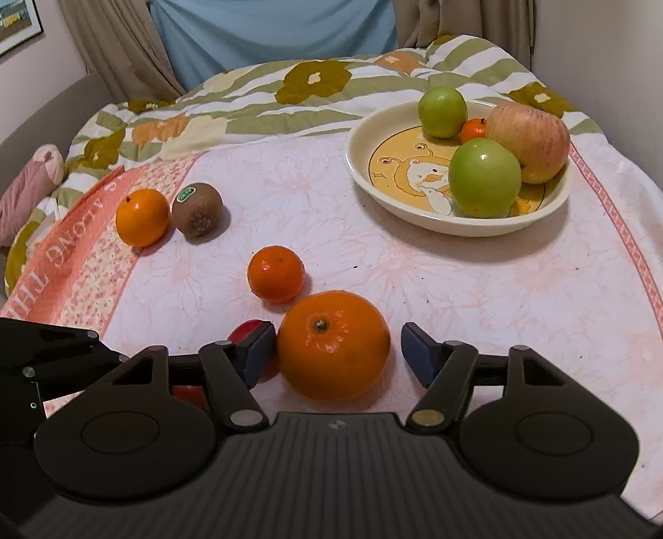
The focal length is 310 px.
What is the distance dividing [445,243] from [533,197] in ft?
0.31

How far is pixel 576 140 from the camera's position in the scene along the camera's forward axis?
0.862 feet

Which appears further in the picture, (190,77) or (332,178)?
(190,77)

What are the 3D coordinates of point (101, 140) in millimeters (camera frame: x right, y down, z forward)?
(-921, -450, 893)

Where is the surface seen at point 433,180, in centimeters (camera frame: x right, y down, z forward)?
(8.3, -6.3, 24.9)

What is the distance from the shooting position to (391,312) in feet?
0.61

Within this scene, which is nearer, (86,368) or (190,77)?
(86,368)

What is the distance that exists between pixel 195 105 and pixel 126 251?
103.3 cm

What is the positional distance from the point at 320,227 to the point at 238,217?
0.08 m

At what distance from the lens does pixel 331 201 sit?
0.855 feet

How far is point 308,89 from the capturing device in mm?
845

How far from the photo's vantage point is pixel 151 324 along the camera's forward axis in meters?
0.21

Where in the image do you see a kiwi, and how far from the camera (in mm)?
(197, 210), 241 mm

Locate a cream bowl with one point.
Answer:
(414, 207)

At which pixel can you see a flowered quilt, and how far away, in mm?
(290,100), 846 mm

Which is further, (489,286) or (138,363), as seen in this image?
(489,286)

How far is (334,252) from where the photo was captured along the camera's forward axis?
22.4 centimetres

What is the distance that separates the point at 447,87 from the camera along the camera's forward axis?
10.31 inches

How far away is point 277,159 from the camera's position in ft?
1.06

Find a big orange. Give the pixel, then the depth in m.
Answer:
[334, 344], 0.120 m

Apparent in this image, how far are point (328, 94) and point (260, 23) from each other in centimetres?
80.8
